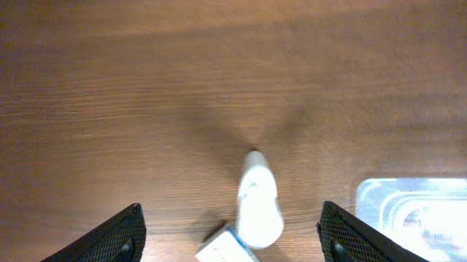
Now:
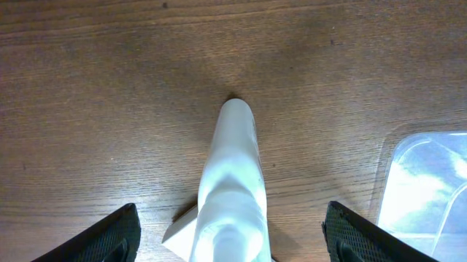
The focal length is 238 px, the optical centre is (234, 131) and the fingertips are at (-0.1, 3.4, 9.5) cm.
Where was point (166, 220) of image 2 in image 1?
[198, 241]
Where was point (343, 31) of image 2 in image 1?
[317, 116]
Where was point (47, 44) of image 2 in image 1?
[148, 114]
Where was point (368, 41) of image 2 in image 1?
[332, 122]
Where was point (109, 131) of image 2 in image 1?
[171, 169]
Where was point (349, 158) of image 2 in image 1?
[329, 195]
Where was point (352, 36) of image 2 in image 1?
[322, 119]
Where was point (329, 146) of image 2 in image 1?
[315, 186]
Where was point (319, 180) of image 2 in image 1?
[309, 211]
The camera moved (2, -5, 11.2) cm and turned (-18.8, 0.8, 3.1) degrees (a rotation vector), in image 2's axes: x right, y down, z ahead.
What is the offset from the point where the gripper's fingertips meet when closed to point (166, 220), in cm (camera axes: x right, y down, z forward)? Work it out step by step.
Match in image 1: (198, 241)
Lens distortion: small
Corrected for the turn = (198, 241) rotated by (18.8, -0.8, -3.1) degrees = (201, 158)
Shift in y = 158 − 220 = -62 px
Pixels from centre = 158 − 131 = 27 px
Depth = (focal length × move down − pixels from centre × move ahead) ÷ shift = (238 × (-5) − 27 × 11.2) ÷ (-62) = (-1190 − 302.4) ÷ (-62) = -1492.4 ÷ (-62) = 24.1 cm
Right of the camera = (x − centre x) × depth ÷ focal length = (166 − 234) × 24.1 ÷ 238 = -6.9 cm
Down from the camera = (y − centre y) × depth ÷ focal length = (220 − 131) × 24.1 ÷ 238 = 9.0 cm
Offset = (right, down, depth) − fingertips = (-6.9, 9.0, 24.1) − (-0.1, 3.4, 9.5) = (-6.8, 5.6, 14.6) cm
If I closed now, would that point be between the fingertips? no
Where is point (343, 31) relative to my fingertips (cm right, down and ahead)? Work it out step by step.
Match in image 1: (317, 116)
Lens distortion: small
Corrected for the turn = (317, 116) rotated by (18.8, -0.8, -3.1) degrees = (317, 28)
Shift in x = 317 − 343 = -26 px
Pixels from centre = 317 − 234 = 83 px
Depth = (focal length × move right − pixels from centre × move ahead) ÷ shift = (238 × 2 − 83 × 11.2) ÷ (-26) = (476 − 929.6) ÷ (-26) = -453.6 ÷ (-26) = 17.4 cm
Right of the camera = (x − centre x) × depth ÷ focal length = (343 − 234) × 17.4 ÷ 238 = 8.0 cm
Down from the camera = (y − centre y) × depth ÷ focal length = (31 − 131) × 17.4 ÷ 238 = -7.3 cm
Offset = (right, down, depth) − fingertips = (8.0, -7.3, 17.4) − (-0.1, 3.4, 9.5) = (8.1, -10.7, 7.9) cm
If I closed now, would that point be between the fingertips? no
